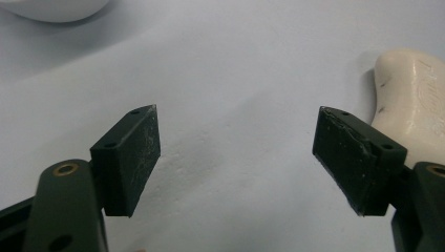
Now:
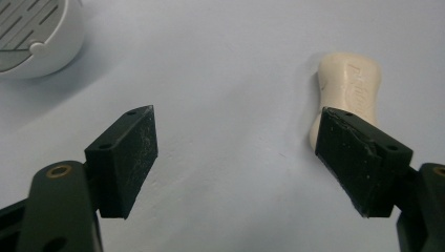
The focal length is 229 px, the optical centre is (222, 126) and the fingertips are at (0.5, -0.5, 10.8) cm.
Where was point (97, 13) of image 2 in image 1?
out of view
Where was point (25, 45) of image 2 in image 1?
out of view
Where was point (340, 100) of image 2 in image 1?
[410, 97]
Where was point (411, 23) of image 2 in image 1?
out of view
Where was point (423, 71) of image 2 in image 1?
out of view
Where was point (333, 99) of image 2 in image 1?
[399, 96]
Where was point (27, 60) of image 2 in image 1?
out of view
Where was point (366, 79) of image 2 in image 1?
[439, 77]
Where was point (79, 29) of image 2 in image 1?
out of view
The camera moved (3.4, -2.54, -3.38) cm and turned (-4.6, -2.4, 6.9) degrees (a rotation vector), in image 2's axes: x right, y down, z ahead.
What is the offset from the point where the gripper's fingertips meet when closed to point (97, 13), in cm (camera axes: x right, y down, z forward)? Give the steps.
Match in image 1: out of view, so can't triangulate
Depth by eye ≈ 21.2 cm
Right of the camera ≈ -11.8 cm
Down from the camera ≈ -10.6 cm
From the fingertips = (right, down, depth) − fingertips = (-11.8, -10.6, 21.2) − (0.5, -0.5, 10.8) = (-12.3, -10.1, 10.4) cm
Between the fingers? no
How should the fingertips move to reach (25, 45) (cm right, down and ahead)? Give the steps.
Match in image 1: out of view, so can't triangulate
Depth by eye ≈ 16.2 cm
Right of the camera ≈ -14.1 cm
Down from the camera ≈ -5.8 cm
From the fingertips = (right, down, depth) − fingertips = (-14.1, -5.8, 16.2) − (0.5, -0.5, 10.8) = (-14.6, -5.3, 5.4) cm
Between the fingers? no
